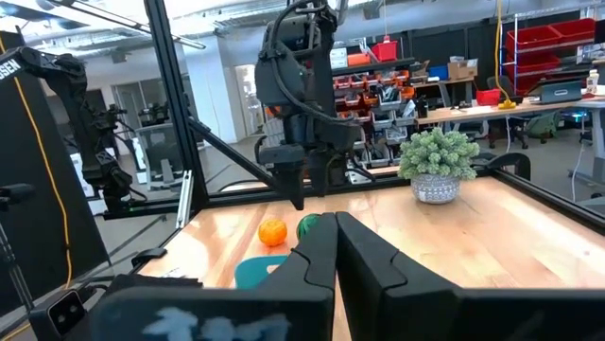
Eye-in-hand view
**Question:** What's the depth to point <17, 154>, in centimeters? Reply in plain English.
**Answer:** The camera sees point <17, 154> at a depth of 190.9 centimeters.

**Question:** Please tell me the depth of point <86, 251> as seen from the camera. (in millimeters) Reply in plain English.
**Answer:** Point <86, 251> has a depth from the camera of 2211 millimeters.

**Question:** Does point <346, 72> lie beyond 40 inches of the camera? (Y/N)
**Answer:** Y

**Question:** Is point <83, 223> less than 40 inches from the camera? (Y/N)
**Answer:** N

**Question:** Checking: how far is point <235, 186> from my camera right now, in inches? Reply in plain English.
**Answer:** The range from the camera to point <235, 186> is 34.7 inches.

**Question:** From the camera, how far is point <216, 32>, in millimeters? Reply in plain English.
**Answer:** Relative to the camera, point <216, 32> sits at a depth of 4658 millimeters.

